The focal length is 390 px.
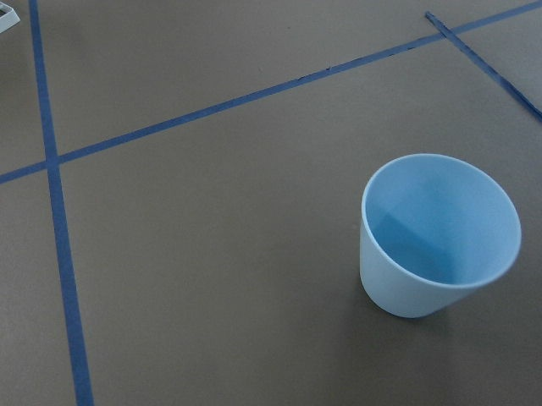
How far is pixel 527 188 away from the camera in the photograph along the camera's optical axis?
11.92 inches

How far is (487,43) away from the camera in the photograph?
1.290 feet

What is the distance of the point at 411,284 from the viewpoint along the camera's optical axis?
0.19m

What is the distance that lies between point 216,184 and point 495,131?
24.0 cm

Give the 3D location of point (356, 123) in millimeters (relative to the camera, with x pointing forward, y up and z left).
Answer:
(346, 72, -75)

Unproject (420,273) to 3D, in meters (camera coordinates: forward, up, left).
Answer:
(0.267, -0.046, -0.101)

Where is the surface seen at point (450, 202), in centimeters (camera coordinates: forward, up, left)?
(23.9, 0.2, -10.9)

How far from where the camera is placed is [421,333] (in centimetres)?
25.1

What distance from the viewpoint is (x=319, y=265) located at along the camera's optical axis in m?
0.28

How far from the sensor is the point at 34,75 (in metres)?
0.40

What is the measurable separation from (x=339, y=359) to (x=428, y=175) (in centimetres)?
12.6

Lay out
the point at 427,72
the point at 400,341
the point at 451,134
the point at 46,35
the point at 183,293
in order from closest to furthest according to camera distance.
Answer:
the point at 400,341 → the point at 183,293 → the point at 451,134 → the point at 427,72 → the point at 46,35

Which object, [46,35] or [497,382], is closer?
[497,382]

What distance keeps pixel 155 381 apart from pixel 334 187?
7.36 inches

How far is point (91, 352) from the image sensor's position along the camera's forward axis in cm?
25.5

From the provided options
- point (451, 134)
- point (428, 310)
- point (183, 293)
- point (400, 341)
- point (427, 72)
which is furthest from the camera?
point (427, 72)

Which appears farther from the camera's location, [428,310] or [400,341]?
[400,341]

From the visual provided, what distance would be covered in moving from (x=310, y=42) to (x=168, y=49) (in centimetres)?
14.8

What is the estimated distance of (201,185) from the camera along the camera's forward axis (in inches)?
12.59

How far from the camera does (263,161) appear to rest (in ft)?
1.08

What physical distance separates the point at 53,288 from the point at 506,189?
344 mm

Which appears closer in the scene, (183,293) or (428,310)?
(428,310)

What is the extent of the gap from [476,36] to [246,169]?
0.28m
